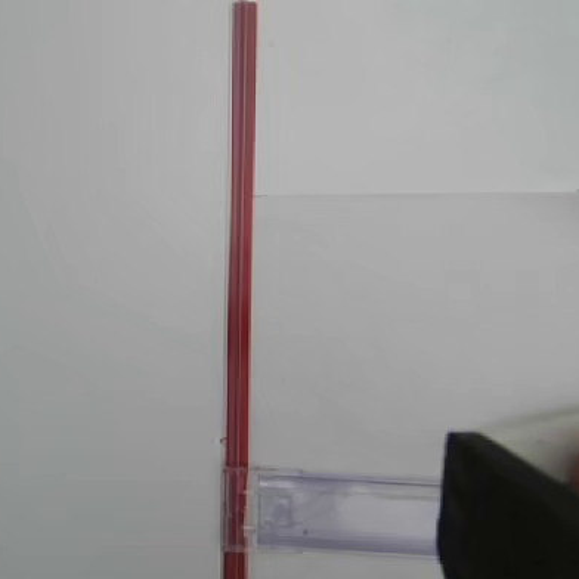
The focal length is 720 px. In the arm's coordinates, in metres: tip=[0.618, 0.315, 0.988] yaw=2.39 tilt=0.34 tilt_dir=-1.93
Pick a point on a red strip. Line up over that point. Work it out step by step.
Red strip: pixel (242, 365)
Spot straight below the gripper: (270, 353)
Error right in the image: about -0.012 m
Error up in the image: about -0.006 m
Image right, in the arm's axes = (cos(yaw), sin(yaw)) = (cos(2.39), sin(2.39)) = (-0.731, 0.683)
Image up, in the arm's axes = (-sin(yaw), cos(yaw)) = (-0.683, -0.731)
Move = error right * image right + error up * image up = -0.012 * (-0.731, 0.683) + (-0.006) * (-0.683, -0.731) = (0.013, -0.004) m
Target = tip + move = (0.618, 0.315) + (0.013, -0.004) = (0.631, 0.311) m
Distance to move = sqrt(0.013^2 + (-0.004)^2) = 0.014 m
Lined up already (within 0.02 m)? 0.014 < 0.02, so yes
